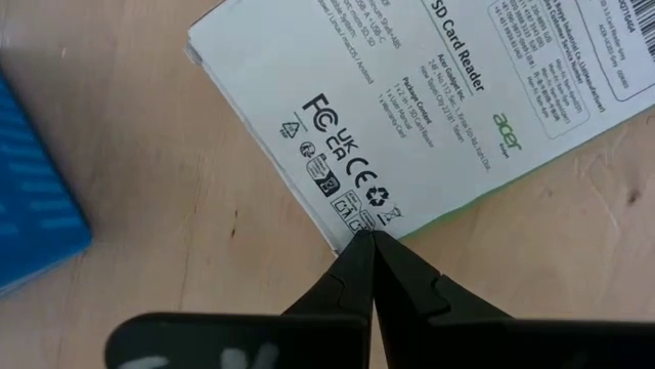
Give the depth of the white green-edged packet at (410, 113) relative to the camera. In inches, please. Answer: About 3.4 in.
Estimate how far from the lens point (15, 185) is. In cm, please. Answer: About 9.4 cm.
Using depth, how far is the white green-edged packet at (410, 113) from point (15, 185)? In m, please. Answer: About 0.113 m.
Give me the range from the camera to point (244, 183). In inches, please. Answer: About 4.3 in.
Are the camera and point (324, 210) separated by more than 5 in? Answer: No.
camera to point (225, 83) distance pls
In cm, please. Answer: About 8.7 cm.
